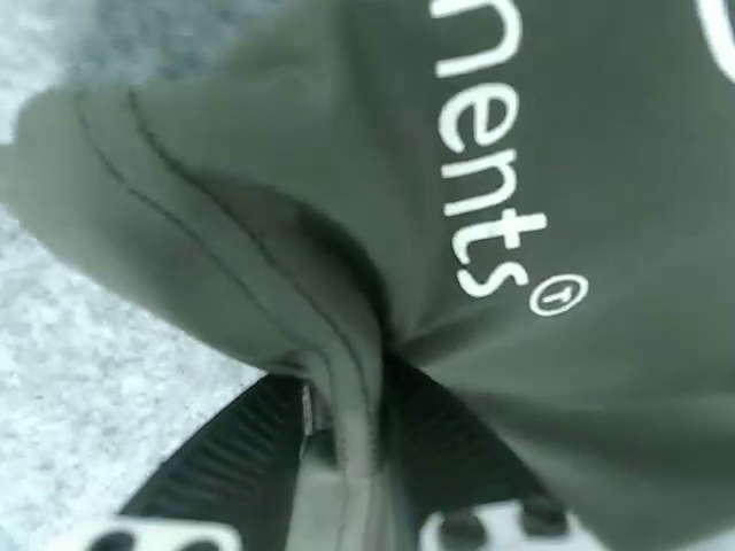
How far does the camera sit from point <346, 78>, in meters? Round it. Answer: 0.08 m, roughly.
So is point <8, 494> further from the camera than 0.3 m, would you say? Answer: No
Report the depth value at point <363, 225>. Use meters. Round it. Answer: Looks like 0.09 m.
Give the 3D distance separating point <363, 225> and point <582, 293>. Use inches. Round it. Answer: 2 in or so.
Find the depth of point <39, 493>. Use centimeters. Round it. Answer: Estimated at 13 cm.
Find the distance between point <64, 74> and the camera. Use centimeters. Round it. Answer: That's 8 cm.
